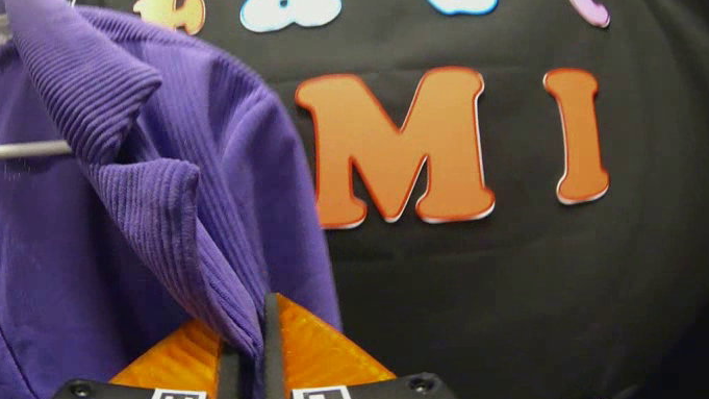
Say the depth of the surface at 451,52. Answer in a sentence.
In camera coordinates, the surface at 451,52 has a depth of 60.2 centimeters.
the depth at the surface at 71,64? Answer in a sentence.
The surface at 71,64 sits 8.4 centimeters from the camera.
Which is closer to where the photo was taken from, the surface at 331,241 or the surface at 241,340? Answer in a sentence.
Of the surface at 331,241 and the surface at 241,340, the camera is closer to the surface at 241,340.
